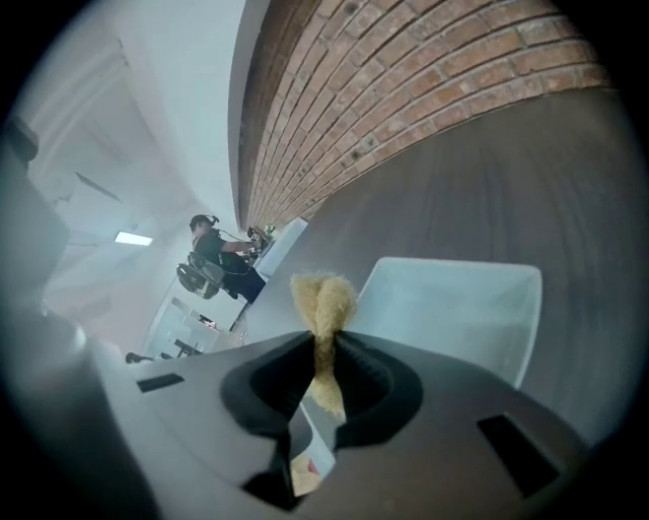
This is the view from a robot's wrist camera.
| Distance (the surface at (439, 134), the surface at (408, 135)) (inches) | 4.1 |
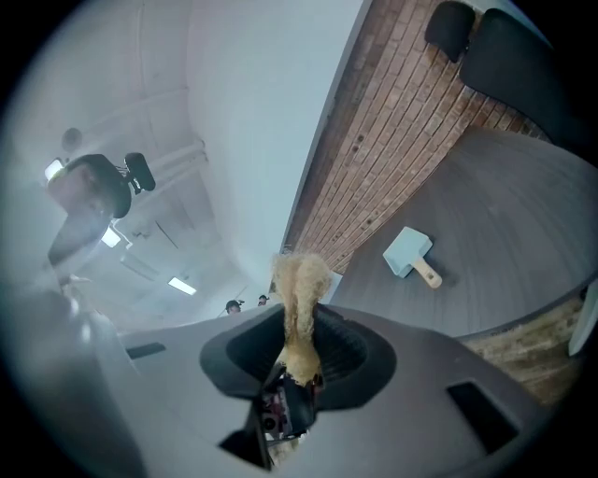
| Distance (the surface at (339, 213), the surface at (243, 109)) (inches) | 43.1 |
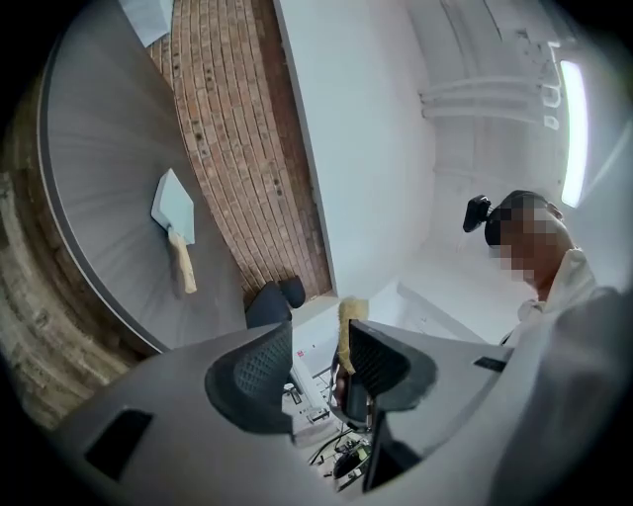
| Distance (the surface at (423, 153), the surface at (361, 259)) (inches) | 52.3 |
